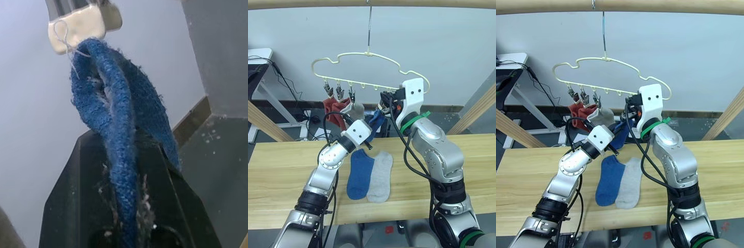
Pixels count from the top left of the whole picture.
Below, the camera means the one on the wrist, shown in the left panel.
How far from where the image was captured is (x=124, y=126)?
7.5cm

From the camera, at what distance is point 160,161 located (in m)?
0.069

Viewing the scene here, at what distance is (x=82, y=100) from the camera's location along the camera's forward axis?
95 mm

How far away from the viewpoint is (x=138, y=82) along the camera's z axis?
0.098 metres

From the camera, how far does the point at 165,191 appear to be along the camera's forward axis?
6.3cm

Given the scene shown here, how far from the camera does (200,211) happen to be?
6.3 centimetres

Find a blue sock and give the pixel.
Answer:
(119, 116)

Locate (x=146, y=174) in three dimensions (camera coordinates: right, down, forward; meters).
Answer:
(0.004, 0.011, 0.066)

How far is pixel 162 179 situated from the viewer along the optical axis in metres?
0.065

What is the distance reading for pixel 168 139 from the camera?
0.102 meters

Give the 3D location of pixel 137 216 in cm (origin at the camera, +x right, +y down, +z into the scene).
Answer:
(0.2, 1.9, 6.2)

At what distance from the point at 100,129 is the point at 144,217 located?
2.9 centimetres
